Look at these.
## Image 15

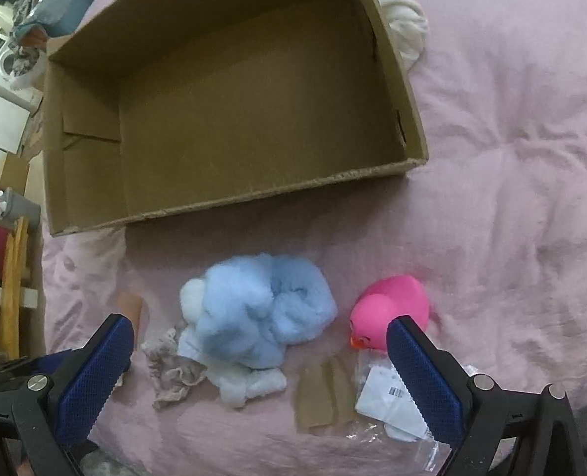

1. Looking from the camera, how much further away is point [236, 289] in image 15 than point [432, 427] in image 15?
Point [236, 289] in image 15 is farther by 8.8 cm.
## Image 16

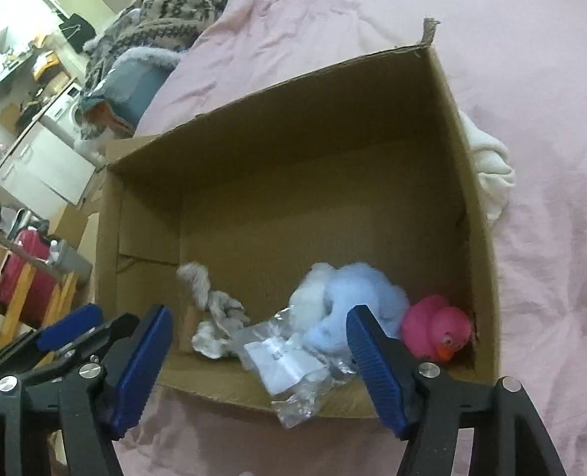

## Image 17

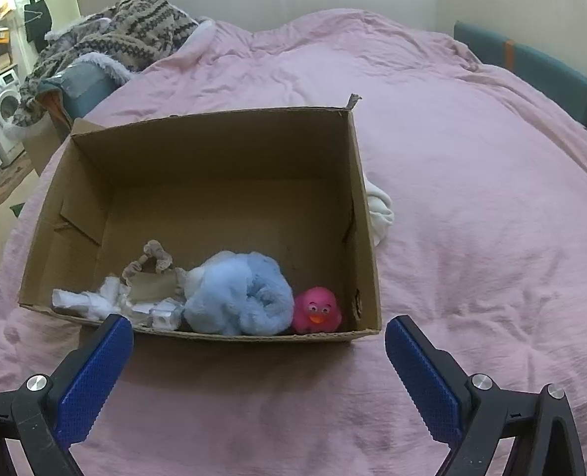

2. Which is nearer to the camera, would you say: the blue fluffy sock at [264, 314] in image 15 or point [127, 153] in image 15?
It's the blue fluffy sock at [264, 314] in image 15.
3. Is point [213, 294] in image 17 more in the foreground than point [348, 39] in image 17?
Yes
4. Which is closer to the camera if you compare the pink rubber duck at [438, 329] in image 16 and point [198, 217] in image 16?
The nearer one is the pink rubber duck at [438, 329] in image 16.
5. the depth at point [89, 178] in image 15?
Around 24.7 cm.
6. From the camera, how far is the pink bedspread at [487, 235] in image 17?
32.6 cm from the camera.
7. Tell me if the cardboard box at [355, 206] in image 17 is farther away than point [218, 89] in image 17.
No
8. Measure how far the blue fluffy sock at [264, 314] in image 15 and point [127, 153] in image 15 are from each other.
~24.5 cm
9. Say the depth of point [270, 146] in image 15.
Roughly 24.2 cm from the viewpoint.
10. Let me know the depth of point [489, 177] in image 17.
The depth is 41.6 cm.
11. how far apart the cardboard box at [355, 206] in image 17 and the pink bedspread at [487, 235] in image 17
21.7 cm or so.
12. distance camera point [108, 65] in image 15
That's 24.2 cm.
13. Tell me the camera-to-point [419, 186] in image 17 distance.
About 40.3 cm from the camera.
